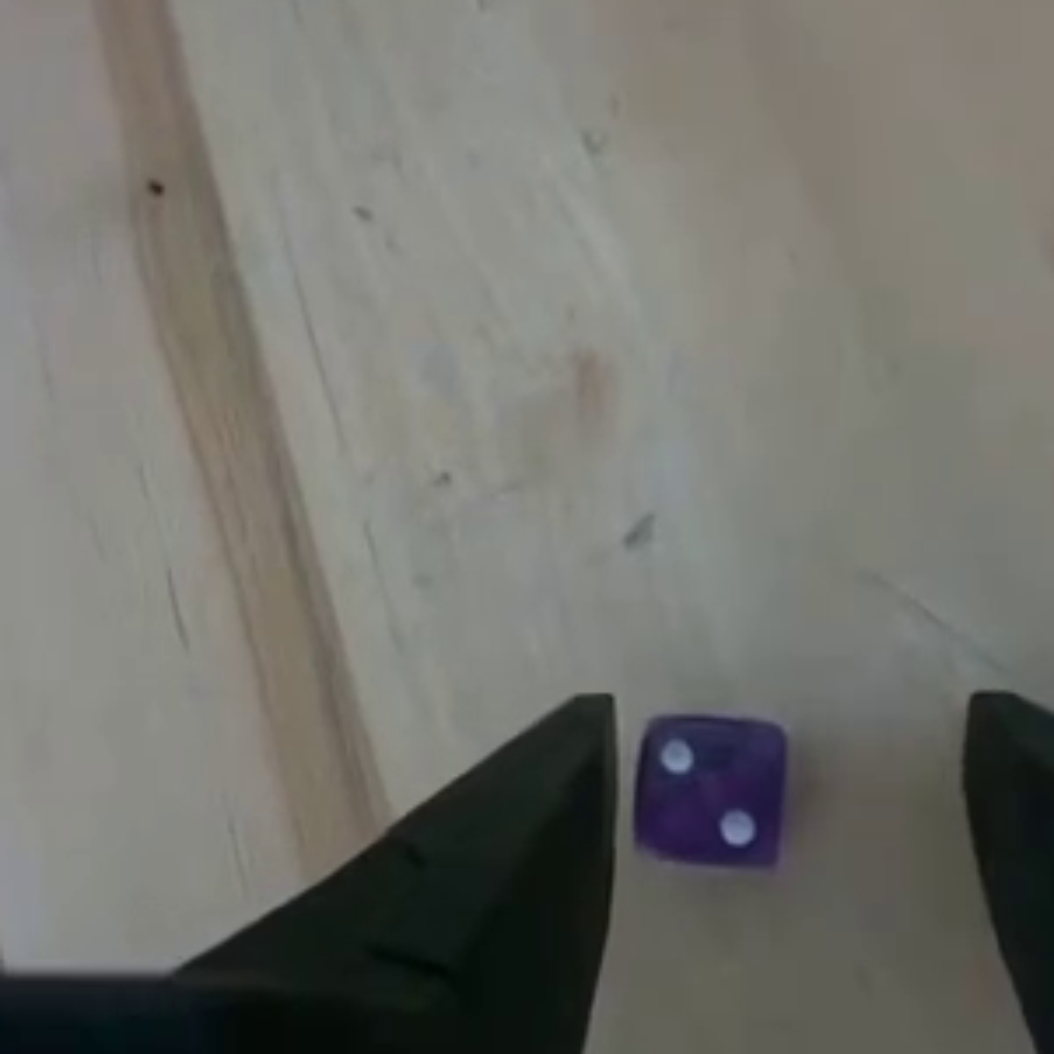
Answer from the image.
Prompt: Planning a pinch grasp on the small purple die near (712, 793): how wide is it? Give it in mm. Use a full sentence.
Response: To grasp the small purple die near (712, 793), the gripper must open about 13mm.

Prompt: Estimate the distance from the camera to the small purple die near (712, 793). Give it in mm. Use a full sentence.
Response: In this image, the depth of the small purple die near (712, 793) is roughly 102mm.

